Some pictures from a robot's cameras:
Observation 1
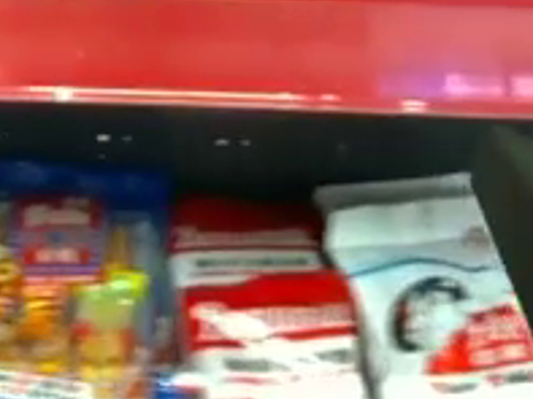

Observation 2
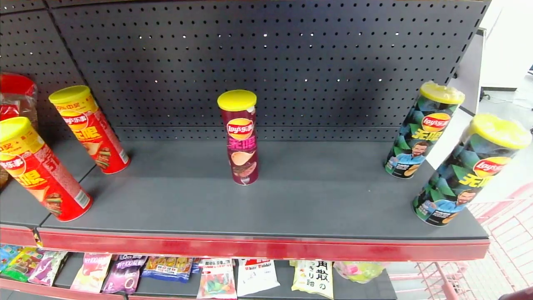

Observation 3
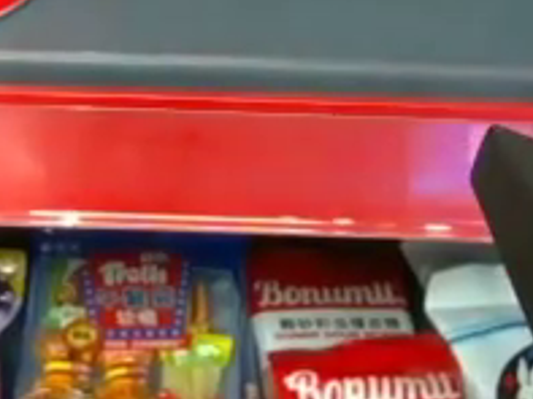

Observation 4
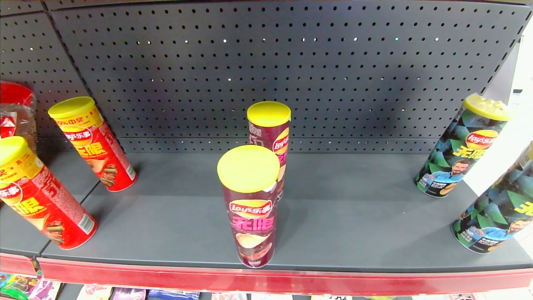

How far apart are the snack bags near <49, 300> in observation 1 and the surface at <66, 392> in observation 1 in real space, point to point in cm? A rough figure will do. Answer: Roughly 7 centimeters.
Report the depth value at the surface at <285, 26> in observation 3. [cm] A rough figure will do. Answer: Depth: 26 centimeters.
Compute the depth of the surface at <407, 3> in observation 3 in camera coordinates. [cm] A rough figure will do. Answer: About 28 centimeters.
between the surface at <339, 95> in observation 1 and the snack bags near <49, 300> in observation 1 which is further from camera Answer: The snack bags near <49, 300> in observation 1 is further.
